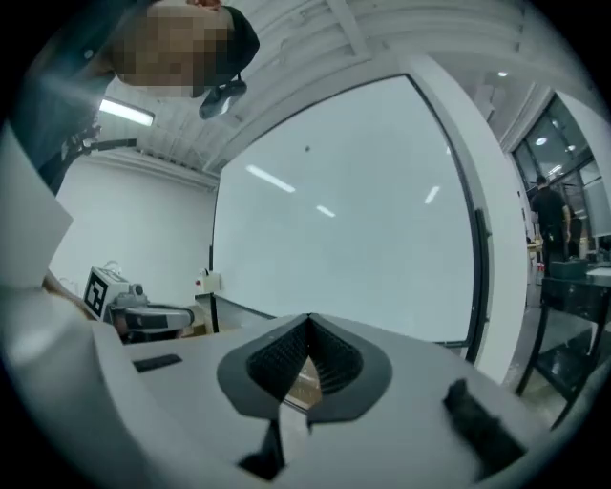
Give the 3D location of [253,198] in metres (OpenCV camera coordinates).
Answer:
(-0.254, -0.212, 0.617)

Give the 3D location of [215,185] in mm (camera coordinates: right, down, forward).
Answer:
(-1830, -1148, 2405)

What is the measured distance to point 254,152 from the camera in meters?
0.660

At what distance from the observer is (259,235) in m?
0.575

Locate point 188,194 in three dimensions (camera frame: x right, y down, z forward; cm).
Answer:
(-234.8, -97.9, 223.8)

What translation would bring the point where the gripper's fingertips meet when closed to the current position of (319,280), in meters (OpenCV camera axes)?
(0.038, 0.053, 0.312)

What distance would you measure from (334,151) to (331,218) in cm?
22.7

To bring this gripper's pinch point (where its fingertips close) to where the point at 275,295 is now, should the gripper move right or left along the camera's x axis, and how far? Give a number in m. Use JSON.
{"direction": "left", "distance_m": 0.117}

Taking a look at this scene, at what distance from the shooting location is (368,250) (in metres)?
0.352

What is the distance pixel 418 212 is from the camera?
290 mm

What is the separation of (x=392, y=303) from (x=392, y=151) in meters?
0.401

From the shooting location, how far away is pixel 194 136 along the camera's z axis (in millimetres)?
1497

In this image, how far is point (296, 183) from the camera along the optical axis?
1.604ft

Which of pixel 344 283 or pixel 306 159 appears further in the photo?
pixel 306 159

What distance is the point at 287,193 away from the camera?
1.661ft

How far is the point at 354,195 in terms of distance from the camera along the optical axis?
1.239ft

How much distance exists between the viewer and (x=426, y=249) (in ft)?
0.912

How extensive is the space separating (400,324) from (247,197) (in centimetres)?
75.8

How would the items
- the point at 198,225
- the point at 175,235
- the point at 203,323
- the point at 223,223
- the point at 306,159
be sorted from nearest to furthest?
the point at 306,159 < the point at 223,223 < the point at 203,323 < the point at 175,235 < the point at 198,225

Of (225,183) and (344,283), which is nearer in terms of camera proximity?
(344,283)

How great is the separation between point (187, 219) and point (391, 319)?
10.586 feet

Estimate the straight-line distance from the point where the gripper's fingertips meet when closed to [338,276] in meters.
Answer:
0.298

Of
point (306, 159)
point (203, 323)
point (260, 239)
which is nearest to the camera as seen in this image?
point (306, 159)

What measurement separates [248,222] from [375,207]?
0.524 meters

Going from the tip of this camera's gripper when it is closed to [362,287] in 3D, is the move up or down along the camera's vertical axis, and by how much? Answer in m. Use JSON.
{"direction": "down", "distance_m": 0.060}

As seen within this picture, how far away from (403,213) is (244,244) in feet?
2.020
